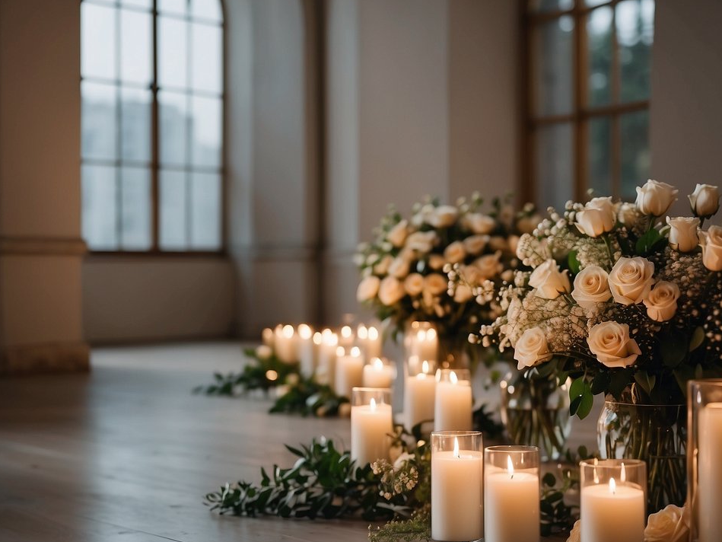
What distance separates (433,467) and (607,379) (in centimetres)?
44

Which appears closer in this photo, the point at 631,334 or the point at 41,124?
the point at 631,334

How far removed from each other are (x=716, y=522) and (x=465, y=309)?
2136 millimetres

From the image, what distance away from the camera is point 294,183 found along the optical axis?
10.6m

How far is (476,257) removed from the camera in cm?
400

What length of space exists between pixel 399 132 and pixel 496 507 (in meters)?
7.87

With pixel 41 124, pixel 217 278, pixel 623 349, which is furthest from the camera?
pixel 217 278

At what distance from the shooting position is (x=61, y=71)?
7350 millimetres

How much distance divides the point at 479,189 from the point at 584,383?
7.33m

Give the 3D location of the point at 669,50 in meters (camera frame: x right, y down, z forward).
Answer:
(1.44, -1.03, 4.76)

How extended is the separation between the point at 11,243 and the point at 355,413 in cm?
487

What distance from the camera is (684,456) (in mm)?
2316

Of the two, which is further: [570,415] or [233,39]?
[233,39]

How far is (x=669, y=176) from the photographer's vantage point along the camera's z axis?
15.7 feet

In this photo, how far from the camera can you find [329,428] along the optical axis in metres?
4.61

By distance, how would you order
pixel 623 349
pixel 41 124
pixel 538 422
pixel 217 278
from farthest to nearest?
1. pixel 217 278
2. pixel 41 124
3. pixel 538 422
4. pixel 623 349

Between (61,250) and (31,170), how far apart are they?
2.00 feet

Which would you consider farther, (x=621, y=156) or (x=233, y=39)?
(x=233, y=39)

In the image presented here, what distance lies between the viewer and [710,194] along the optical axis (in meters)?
2.22

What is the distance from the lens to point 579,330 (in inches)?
89.9

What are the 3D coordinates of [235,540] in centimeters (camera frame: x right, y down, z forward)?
(-31, 67, 252)

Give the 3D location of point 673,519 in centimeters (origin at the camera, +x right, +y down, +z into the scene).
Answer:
(66, 53, 215)

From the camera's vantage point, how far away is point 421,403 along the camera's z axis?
11.1ft
